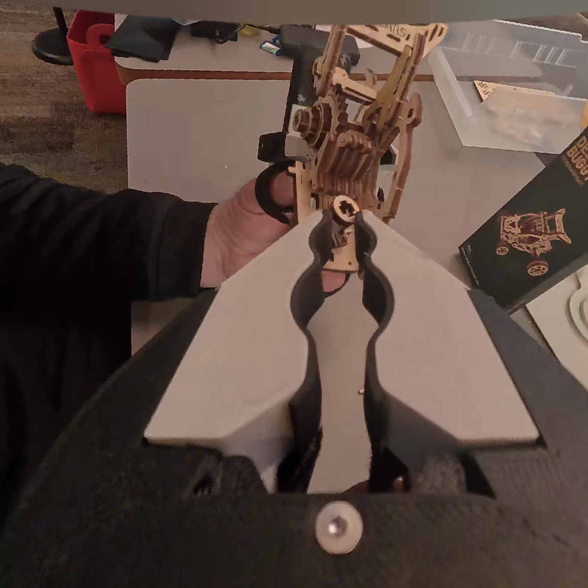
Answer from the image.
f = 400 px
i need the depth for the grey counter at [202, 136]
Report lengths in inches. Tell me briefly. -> Roughly 19.6 in from the viewpoint.
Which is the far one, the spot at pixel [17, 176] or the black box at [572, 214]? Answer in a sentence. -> The spot at pixel [17, 176] is further.
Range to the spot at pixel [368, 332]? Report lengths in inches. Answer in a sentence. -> I'd estimate 15.1 in.
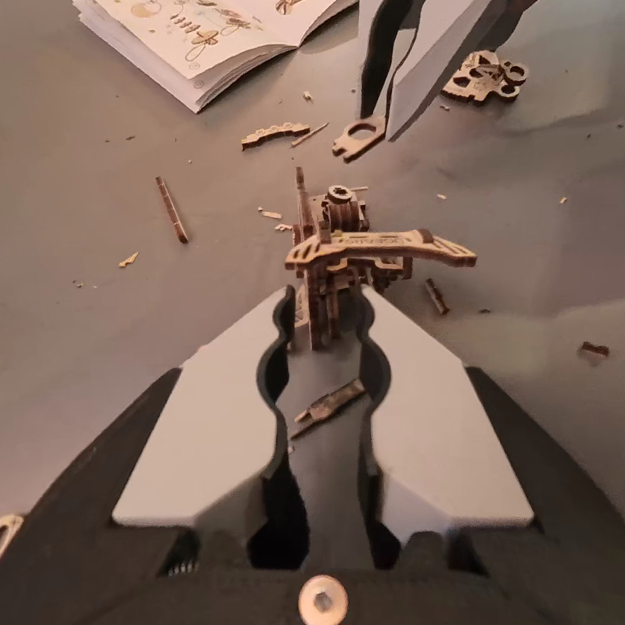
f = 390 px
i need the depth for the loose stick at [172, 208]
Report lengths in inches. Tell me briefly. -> Roughly 8.7 in from the viewpoint.
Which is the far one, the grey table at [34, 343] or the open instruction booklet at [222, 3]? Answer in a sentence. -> The open instruction booklet is further.
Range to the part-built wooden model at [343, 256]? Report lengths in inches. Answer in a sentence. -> I'd estimate 5.1 in.
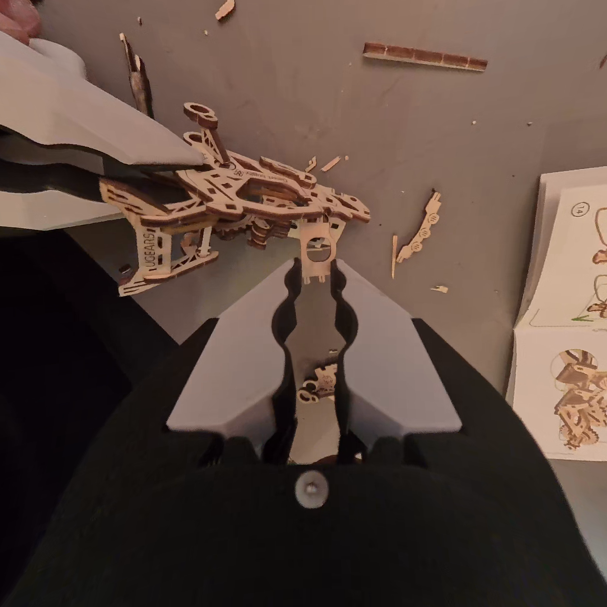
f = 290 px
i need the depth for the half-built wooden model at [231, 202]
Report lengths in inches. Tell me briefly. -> Roughly 4.4 in from the viewpoint.
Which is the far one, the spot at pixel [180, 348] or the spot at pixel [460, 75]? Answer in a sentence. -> The spot at pixel [460, 75] is further.
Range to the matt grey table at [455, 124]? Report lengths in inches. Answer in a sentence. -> I'd estimate 5.1 in.
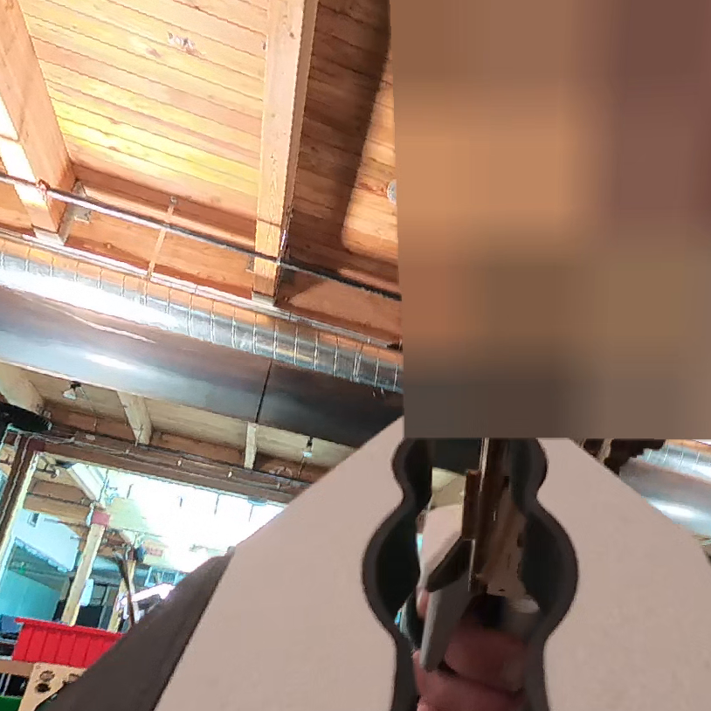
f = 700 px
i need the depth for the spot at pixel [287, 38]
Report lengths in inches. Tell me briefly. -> Roughly 116.7 in from the viewpoint.
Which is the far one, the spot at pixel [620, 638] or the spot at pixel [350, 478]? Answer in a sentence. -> The spot at pixel [350, 478] is further.
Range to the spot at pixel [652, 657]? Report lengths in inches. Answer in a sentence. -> I'd estimate 2.7 in.
